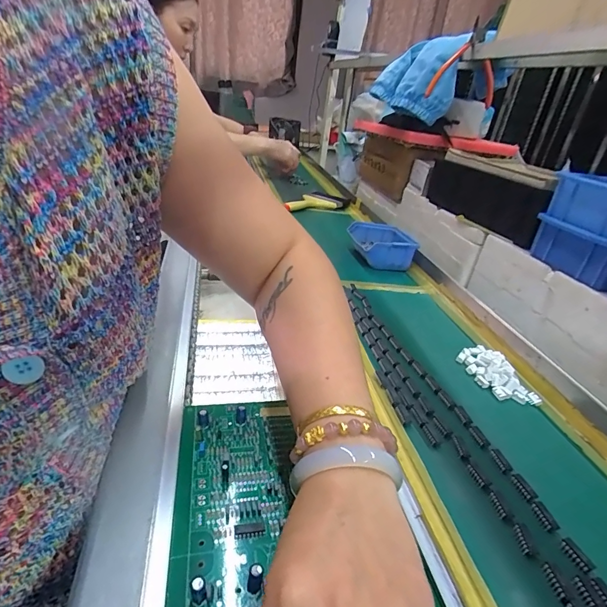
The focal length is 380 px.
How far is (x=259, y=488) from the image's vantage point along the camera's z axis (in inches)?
10.70

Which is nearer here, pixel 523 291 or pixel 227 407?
pixel 227 407

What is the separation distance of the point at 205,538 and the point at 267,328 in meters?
0.150

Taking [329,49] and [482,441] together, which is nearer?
[482,441]

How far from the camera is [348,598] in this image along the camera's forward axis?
14.5 centimetres

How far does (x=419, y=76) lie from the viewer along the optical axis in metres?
0.789

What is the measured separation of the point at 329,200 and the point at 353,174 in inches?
12.93

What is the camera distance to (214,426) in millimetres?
315

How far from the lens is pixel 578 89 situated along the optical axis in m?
1.673

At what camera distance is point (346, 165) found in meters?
1.216

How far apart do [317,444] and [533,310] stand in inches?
17.92

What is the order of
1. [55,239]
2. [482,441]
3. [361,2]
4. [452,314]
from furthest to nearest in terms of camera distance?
[361,2], [452,314], [482,441], [55,239]

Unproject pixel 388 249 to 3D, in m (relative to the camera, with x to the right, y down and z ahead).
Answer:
(0.135, -0.086, 0.611)

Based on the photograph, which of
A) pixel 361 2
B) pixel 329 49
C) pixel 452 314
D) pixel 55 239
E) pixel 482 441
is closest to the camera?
pixel 55 239

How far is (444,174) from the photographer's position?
74.8 centimetres

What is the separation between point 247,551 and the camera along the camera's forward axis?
23.5 centimetres

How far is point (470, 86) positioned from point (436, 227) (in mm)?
371

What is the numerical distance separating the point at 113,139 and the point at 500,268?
0.567 metres

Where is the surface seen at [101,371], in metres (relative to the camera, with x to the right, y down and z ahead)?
(-0.119, 0.040, 0.226)

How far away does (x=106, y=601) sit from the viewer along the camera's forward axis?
196mm

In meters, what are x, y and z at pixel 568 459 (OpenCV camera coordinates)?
(0.229, 0.135, 0.333)

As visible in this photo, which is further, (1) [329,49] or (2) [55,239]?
(1) [329,49]

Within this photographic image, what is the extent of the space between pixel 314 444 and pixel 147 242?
17.7cm
